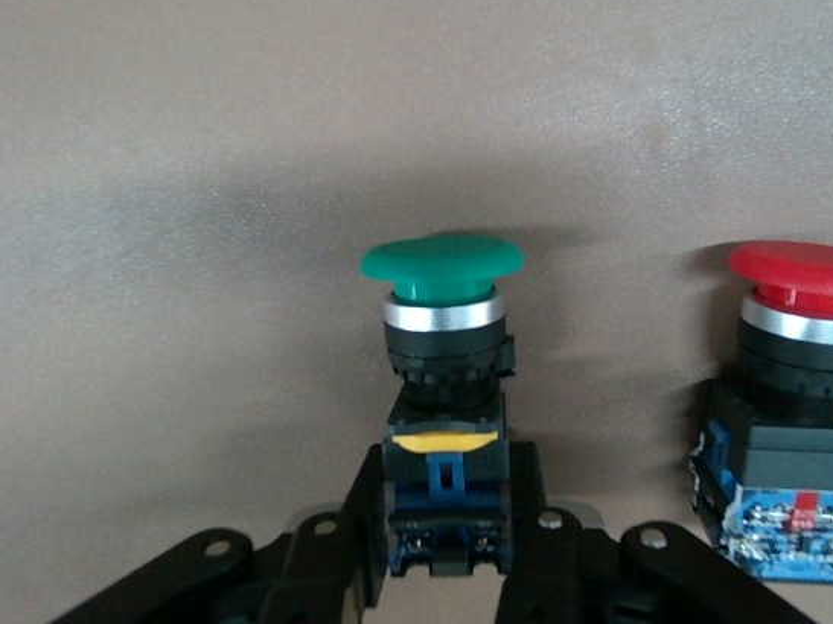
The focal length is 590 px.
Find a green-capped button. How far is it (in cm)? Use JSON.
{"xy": [434, 270], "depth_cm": 12.7}
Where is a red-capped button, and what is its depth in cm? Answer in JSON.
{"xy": [803, 277], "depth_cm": 12.8}
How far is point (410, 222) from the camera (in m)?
0.16
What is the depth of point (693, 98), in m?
0.15
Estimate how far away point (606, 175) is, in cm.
15.4
